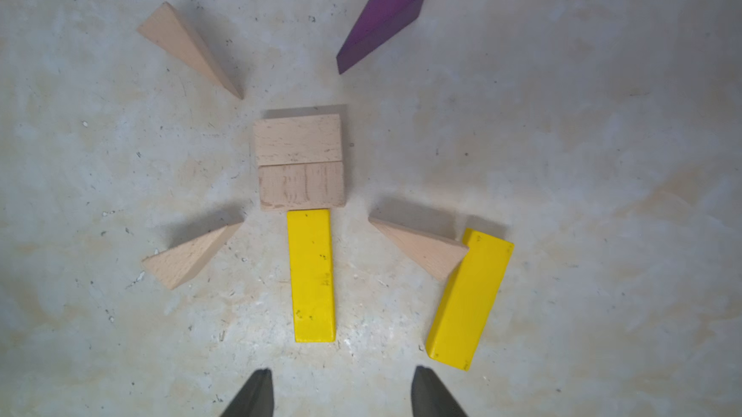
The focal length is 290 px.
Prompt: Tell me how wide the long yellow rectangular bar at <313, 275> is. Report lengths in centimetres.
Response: 3.0 centimetres.

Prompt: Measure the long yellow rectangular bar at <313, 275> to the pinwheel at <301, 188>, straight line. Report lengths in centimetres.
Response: 5.7 centimetres.

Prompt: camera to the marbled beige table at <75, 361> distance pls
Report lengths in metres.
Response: 0.235 metres.

